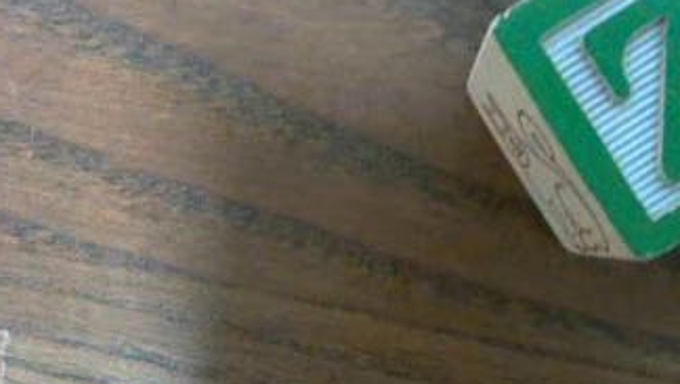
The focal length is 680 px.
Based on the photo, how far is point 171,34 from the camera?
105 mm

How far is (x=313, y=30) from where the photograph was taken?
0.338 feet

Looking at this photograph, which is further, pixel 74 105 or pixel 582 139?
pixel 74 105

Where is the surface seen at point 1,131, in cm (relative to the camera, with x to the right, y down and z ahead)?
(-4.9, -0.9, 10.7)

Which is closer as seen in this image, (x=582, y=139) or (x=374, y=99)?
(x=582, y=139)

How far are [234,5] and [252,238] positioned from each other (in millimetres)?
34

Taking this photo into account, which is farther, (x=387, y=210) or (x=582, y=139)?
(x=387, y=210)

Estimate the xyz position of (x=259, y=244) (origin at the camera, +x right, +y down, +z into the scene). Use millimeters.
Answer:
(-12, 8, 102)

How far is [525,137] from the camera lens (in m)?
0.08

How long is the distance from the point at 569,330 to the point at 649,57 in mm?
44

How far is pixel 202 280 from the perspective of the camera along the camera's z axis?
102 millimetres

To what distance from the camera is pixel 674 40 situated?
6.8cm

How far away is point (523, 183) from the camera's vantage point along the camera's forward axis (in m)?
0.10

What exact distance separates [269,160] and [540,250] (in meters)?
0.04

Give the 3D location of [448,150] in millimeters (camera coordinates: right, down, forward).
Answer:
(16, -6, 100)

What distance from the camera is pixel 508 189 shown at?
0.10 meters

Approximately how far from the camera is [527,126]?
0.255 ft

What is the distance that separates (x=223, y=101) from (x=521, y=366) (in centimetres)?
5.9

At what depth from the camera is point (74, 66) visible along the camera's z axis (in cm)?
10.6

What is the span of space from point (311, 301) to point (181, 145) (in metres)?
0.03

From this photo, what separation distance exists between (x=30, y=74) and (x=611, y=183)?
84mm
